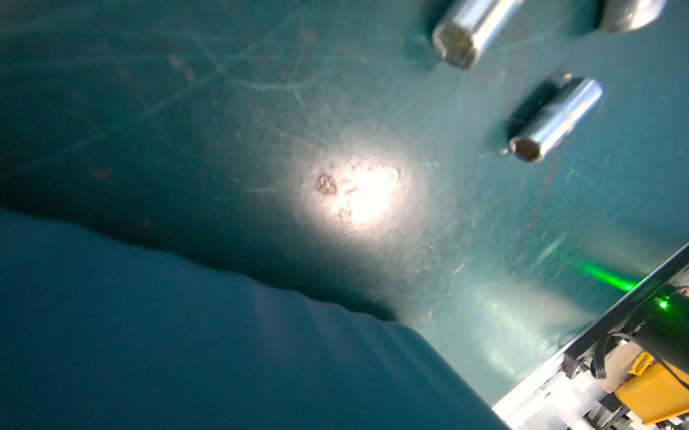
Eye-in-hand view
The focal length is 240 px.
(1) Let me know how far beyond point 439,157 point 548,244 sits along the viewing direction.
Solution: 5.3 cm
